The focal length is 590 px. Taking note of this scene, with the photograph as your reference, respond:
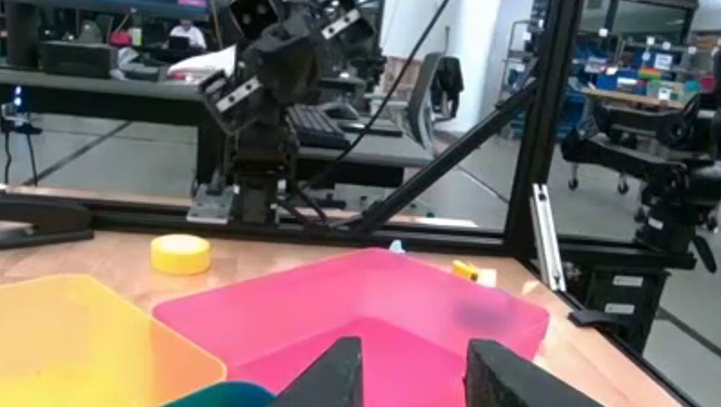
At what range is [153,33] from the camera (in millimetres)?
1282

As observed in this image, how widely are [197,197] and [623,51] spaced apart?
15.982ft

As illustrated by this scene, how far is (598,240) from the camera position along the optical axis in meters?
0.88

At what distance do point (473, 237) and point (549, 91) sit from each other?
0.22m

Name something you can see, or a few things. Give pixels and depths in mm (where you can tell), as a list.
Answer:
- black stapler [17,213]: 694 mm
- pink tray [369,329]
- yellow tape roll [182,255]: 612 mm

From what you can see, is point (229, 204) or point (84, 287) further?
point (229, 204)

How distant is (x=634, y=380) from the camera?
51.0 cm

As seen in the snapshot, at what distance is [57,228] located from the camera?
2.293 feet

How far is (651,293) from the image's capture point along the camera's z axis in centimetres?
85.5

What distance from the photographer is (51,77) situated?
3.339 ft

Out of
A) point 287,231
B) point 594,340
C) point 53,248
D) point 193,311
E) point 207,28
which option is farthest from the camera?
point 207,28

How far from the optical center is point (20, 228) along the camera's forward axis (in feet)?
2.19

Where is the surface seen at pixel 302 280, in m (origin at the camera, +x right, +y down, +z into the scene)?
(-0.049, 0.066, 0.495)

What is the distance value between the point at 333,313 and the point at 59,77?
76.1 centimetres

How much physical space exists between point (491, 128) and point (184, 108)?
0.56 meters

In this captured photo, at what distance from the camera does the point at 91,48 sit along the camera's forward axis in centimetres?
103.2

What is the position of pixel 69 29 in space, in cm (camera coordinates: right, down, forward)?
(-51.0, -30.2, 104.8)

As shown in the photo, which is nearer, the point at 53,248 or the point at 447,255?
the point at 53,248
